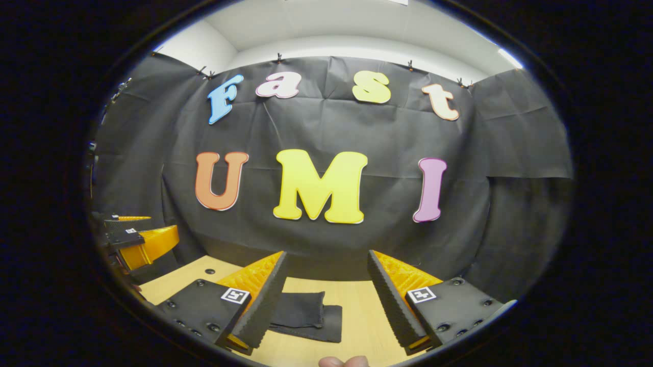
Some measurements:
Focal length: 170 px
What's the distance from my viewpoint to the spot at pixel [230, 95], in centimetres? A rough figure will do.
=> 61 centimetres
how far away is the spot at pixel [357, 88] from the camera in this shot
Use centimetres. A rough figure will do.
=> 61 centimetres
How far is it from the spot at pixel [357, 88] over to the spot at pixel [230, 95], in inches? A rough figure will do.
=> 26 inches
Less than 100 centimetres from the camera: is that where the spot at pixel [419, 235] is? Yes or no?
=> Yes
